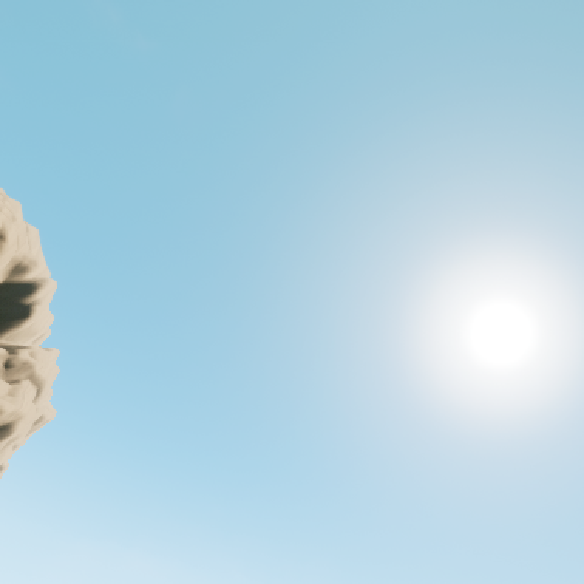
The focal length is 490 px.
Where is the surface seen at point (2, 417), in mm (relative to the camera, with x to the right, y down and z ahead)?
(-16790, 7584, 27802)

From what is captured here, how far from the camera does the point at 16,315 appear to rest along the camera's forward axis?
110 feet

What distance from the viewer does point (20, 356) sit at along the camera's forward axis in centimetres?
3015

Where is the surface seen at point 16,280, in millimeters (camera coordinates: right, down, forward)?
(-17700, -294, 32294)

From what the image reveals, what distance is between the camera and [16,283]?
32.5m

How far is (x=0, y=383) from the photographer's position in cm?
2825

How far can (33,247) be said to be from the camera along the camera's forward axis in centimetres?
3335

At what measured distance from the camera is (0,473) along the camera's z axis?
43.8 m

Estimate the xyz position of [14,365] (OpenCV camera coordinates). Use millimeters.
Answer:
(-16932, 4830, 29834)

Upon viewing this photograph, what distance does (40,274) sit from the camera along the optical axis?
33983 mm

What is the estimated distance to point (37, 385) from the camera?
105 ft

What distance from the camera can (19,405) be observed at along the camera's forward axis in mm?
28881
